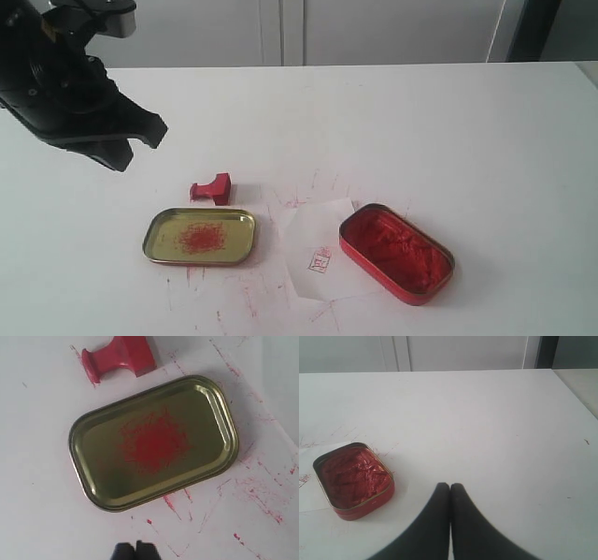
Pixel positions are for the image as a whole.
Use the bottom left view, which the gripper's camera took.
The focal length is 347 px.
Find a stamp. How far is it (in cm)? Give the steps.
Position in the image: (120, 354)
Endpoints: (83, 366), (147, 341)
Size in the image = √((147 - 83)² + (366 - 341)²) = 69 px
Actual size ≈ 5.5 cm
Distance = focal length · actual size / size in the image = 347 · 5.5 / 69 = 27.7 cm
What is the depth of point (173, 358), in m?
0.294
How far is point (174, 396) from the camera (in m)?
0.294
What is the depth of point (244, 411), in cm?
29.8
